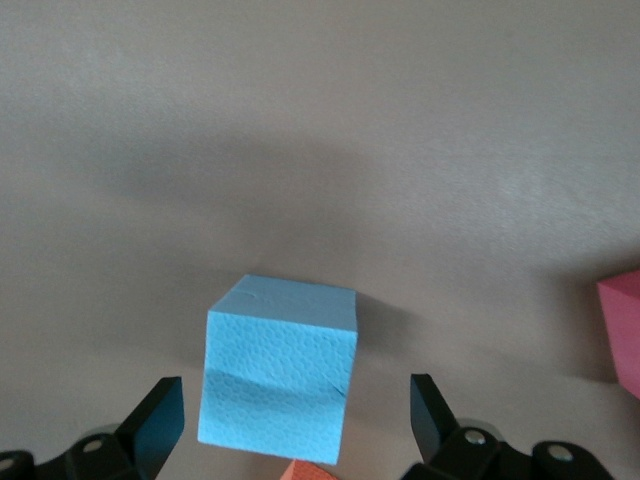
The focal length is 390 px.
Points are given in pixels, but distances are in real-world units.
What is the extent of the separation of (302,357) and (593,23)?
0.658 feet

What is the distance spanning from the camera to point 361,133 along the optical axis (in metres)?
0.194

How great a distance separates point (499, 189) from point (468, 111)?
0.042 meters

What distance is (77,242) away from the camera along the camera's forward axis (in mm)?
214

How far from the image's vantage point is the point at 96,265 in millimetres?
215

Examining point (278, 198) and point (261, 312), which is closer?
point (261, 312)

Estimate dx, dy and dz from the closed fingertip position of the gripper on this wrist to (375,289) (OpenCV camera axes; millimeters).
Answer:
(39, -34, 42)

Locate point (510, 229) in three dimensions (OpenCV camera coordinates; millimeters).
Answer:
(96, -6, 196)

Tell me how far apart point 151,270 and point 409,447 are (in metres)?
0.177

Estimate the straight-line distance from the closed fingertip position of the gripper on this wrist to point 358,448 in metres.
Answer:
0.089

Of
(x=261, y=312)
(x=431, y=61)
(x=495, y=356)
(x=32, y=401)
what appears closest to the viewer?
(x=261, y=312)

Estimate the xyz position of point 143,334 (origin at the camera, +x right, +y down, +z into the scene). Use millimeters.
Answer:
(-102, 53, 220)

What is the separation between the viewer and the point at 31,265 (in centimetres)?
21.8

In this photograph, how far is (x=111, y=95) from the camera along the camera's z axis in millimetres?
200

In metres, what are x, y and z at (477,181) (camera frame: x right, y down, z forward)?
(0.078, -0.030, 0.193)

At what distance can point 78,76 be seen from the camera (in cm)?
20.0

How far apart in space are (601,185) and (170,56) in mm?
225

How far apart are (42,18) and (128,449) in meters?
0.212

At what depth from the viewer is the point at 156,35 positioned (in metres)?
0.193

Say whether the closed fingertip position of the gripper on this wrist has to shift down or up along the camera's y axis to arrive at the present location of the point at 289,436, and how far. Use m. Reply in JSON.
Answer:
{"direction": "down", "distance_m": 0.019}

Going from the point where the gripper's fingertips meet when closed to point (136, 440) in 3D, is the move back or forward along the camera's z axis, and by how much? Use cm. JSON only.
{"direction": "back", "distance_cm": 5.1}

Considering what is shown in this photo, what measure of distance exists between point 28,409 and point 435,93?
0.969 feet

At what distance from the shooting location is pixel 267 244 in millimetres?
206

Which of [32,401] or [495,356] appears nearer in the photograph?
[495,356]

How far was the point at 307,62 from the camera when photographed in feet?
0.624

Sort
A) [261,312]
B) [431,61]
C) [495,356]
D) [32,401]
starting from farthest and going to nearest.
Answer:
[32,401] → [495,356] → [431,61] → [261,312]

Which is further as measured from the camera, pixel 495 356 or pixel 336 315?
pixel 495 356
